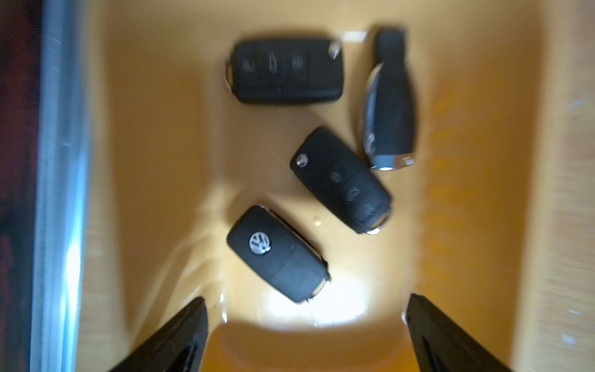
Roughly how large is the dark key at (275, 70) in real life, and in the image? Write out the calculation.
True span ≈ 6.6 cm
Edge pixels: (230, 71), (343, 70)
Apparent span = sqrt((343 - 230)^2 + (71 - 70)^2) = 113 px
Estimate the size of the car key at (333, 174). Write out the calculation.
True span ≈ 7.2 cm
Edge pixels: (303, 143), (383, 225)
Apparent span = sqrt((383 - 303)^2 + (225 - 143)^2) = 115 px
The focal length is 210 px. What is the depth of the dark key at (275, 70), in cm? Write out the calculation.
Depth = focal length * true span / apparent span = 210 * 6.6 / 113 = 12.3 cm
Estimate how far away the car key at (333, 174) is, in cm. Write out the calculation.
Depth = focal length * true span / apparent span = 210 * 7.2 / 115 = 13.1 cm
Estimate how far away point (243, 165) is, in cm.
13.8
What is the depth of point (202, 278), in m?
0.134
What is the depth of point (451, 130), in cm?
12.8
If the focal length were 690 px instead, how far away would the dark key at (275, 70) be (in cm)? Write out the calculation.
Depth = focal length * true span / apparent span = 690 * 6.6 / 113 = 40.3 cm
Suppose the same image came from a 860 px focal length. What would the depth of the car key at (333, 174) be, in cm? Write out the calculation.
Depth = focal length * true span / apparent span = 860 * 7.2 / 115 = 53.8 cm
